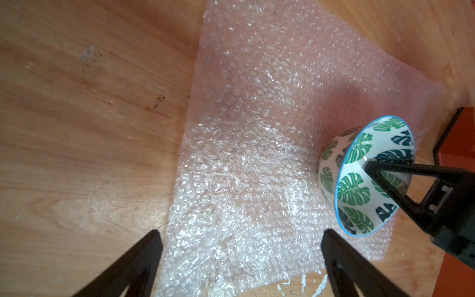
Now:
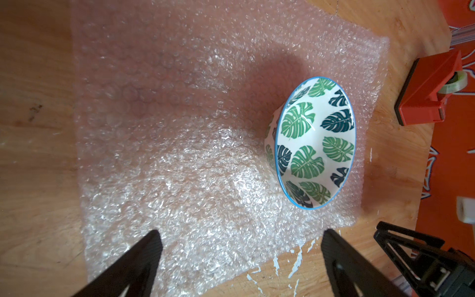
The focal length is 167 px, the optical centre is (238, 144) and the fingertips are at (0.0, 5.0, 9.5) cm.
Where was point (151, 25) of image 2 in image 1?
[253, 47]
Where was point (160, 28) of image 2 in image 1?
[259, 49]
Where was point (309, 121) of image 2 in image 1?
[364, 150]
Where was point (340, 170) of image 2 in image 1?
[387, 206]
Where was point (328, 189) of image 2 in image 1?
[372, 221]
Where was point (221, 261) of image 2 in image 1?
[262, 265]
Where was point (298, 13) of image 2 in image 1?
[363, 51]
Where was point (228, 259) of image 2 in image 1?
[268, 264]
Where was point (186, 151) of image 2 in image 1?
[255, 156]
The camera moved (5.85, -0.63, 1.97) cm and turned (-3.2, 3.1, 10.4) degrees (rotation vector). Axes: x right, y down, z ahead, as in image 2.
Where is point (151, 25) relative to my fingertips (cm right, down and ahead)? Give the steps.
Same point in image 1: (253, 47)
Lens distortion: small
Corrected for the turn = (253, 47) rotated by (3.2, -3.1, -10.4) degrees = (225, 34)
Shift in x = 225 − 151 = 74 px
Pixels from centre = 225 − 238 = -13 px
Depth = (focal length × move right − pixels from centre × move ahead) ÷ shift = (167 × 5.85 − (-13) × 1.97) ÷ 74 = (976.95 − (-25.61)) ÷ 74 = 1002.56 ÷ 74 = 13.5 cm
Right of the camera ≈ -7.1 cm
Down from the camera ≈ -9.1 cm
From the fingertips = (right, down, depth) − fingertips = (-7.1, -9.1, 13.5) − (0.0, 5.0, 9.5) = (-7.1, -14.1, 4.0) cm
Between the fingers? no
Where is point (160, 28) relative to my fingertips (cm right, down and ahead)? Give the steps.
Same point in image 1: (259, 49)
Lens distortion: small
Corrected for the turn = (259, 49) rotated by (3.2, -3.1, -10.4) degrees = (232, 35)
Shift in x = 232 − 160 = 72 px
Pixels from centre = 232 − 238 = -6 px
Depth = (focal length × move right − pixels from centre × move ahead) ÷ shift = (167 × 5.85 − (-6) × 1.97) ÷ 72 = (976.95 − (-11.82)) ÷ 72 = 988.77 ÷ 72 = 13.7 cm
Right of the camera ≈ -6.5 cm
Down from the camera ≈ -9.0 cm
From the fingertips = (right, down, depth) − fingertips = (-6.5, -9.0, 13.7) − (0.0, 5.0, 9.5) = (-6.5, -14.0, 4.2) cm
Between the fingers? no
